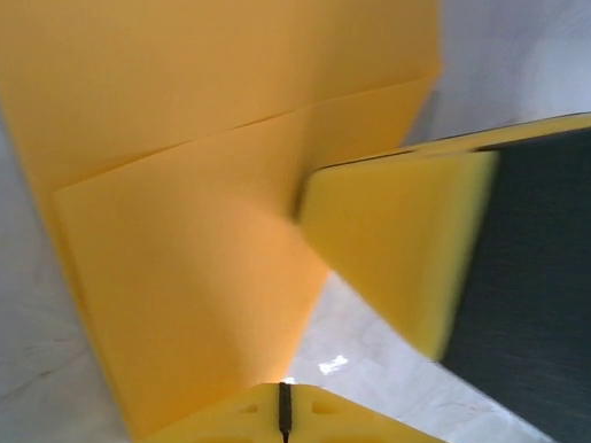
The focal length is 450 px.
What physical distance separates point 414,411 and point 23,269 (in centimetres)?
15.4

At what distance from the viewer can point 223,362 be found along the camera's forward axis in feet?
0.324

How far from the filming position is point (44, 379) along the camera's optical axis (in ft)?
0.239

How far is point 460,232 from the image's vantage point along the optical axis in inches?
2.69

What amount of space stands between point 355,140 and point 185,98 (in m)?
0.044

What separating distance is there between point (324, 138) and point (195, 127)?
1.23 inches

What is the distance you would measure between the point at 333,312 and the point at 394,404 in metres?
0.064

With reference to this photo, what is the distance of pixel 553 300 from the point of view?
6.6cm

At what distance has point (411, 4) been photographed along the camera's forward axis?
0.103 m

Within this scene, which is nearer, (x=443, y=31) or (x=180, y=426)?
(x=180, y=426)

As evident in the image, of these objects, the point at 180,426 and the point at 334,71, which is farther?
the point at 334,71

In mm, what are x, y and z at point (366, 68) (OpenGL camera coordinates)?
(16, 34, -100)

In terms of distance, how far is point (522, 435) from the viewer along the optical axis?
29.9 centimetres

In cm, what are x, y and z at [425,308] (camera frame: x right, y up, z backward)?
(2.1, -1.4, -7.2)

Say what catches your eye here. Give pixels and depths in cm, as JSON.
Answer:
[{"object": "paper", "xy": [186, 192], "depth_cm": 8.0}]

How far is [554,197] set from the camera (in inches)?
2.51

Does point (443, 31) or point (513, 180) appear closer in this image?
point (513, 180)

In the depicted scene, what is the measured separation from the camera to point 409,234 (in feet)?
0.243
